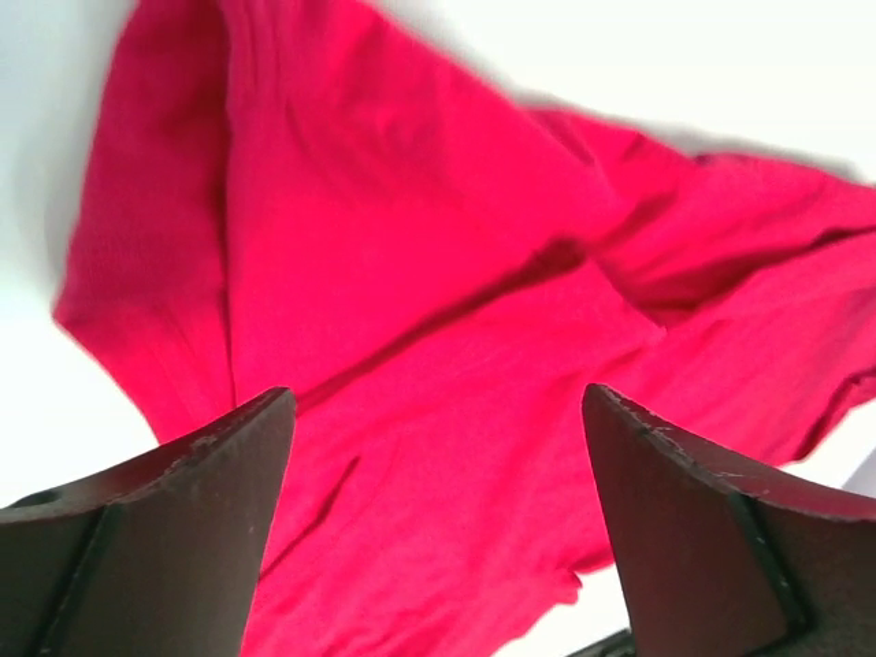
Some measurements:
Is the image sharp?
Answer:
No, it's somewhat soft and blurry.
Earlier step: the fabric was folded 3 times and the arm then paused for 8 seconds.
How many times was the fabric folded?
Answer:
3 times.
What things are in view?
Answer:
A crumpled piece of fabric on a pale surface, with two dark gripper fingers at the bottom corners.
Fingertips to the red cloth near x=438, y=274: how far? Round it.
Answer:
6 centimeters
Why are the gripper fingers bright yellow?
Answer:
They aren't yellow; they're dark.
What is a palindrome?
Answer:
A palindrome is a word or phrase that reads the same forwards and backwards.
